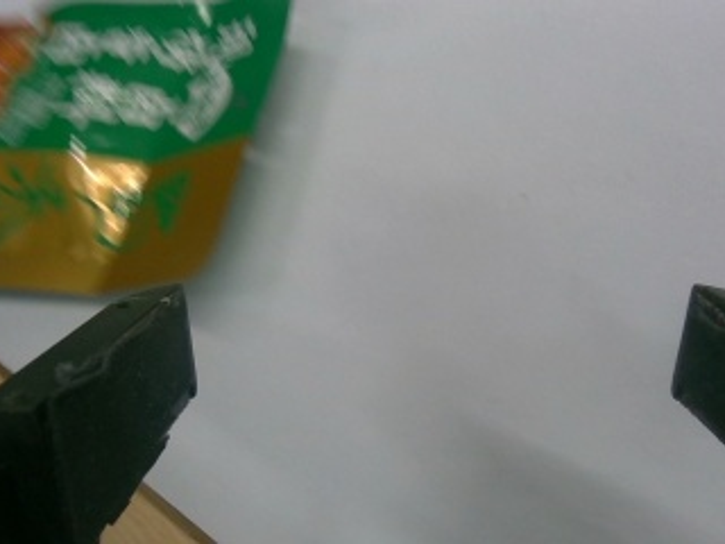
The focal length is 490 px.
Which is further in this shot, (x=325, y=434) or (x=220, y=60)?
(x=220, y=60)

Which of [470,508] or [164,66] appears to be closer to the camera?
[470,508]

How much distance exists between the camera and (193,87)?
0.219 metres

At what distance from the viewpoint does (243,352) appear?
16.6 centimetres

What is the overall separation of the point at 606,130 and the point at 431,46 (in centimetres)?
9.5

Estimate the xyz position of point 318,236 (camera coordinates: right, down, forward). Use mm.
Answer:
(-16, -13, 187)

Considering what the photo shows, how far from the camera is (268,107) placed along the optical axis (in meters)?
0.230

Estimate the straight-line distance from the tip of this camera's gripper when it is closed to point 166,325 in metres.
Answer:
0.056

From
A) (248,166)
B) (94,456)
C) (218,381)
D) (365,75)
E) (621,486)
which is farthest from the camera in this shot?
(365,75)

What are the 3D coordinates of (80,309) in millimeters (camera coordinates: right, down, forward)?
(-102, 14, 183)

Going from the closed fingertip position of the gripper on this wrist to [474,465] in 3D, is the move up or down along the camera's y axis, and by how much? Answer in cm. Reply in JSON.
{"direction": "down", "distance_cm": 4.9}

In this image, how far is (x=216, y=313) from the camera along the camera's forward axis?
175mm

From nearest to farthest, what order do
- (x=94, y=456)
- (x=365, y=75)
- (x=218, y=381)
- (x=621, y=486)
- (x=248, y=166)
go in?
(x=94, y=456), (x=621, y=486), (x=218, y=381), (x=248, y=166), (x=365, y=75)

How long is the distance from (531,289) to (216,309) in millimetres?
110

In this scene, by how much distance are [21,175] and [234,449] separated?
0.476ft

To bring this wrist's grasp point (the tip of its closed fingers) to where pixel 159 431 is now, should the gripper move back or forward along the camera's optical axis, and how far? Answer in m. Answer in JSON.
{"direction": "back", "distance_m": 0.034}

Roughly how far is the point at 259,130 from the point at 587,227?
0.472 feet

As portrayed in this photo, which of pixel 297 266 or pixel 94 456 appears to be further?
pixel 297 266

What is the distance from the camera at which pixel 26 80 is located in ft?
0.763

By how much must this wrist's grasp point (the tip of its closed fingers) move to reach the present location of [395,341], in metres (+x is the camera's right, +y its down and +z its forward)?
(-0.004, 0.016, 0.051)

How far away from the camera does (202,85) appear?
0.218 metres

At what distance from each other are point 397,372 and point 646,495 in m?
0.078

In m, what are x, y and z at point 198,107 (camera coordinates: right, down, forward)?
(-0.068, -0.069, 0.210)

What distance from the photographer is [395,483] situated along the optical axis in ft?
0.460

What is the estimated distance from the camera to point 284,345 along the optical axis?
0.166 meters

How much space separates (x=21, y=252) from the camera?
0.191m

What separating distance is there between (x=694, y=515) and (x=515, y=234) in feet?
0.329
